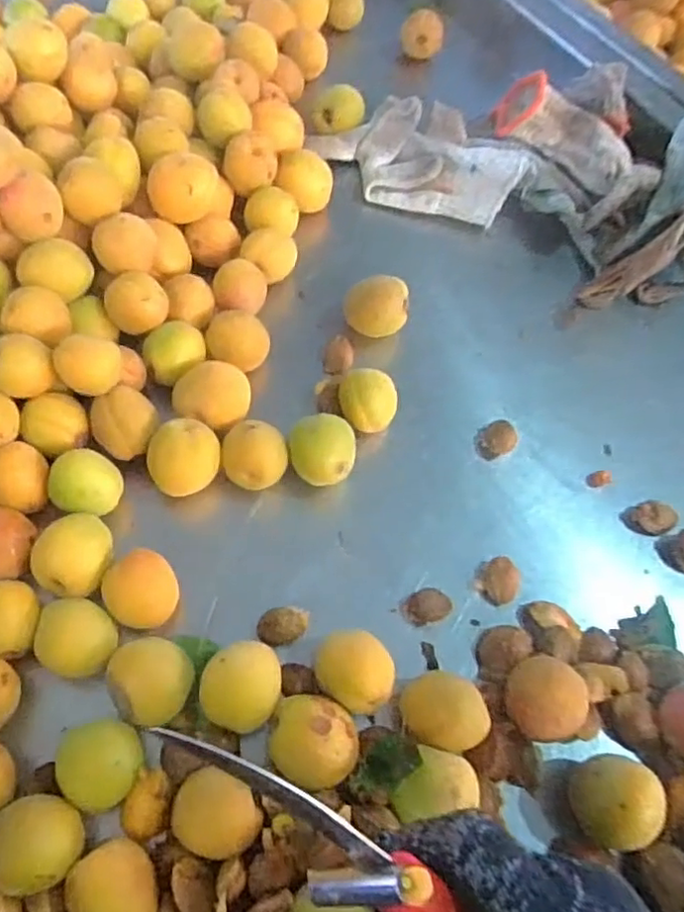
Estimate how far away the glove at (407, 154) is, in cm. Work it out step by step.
Edges: (308, 137), (517, 189)
Physical size ≈ 17.0 cm
Size in the image = √((517 - 308)² + (189 - 137)²) = 215 px
Focal length ≈ 630 px
Depth = focal length · physical size / size in the image = 630 · 17.0 / 215 = 49.8 cm
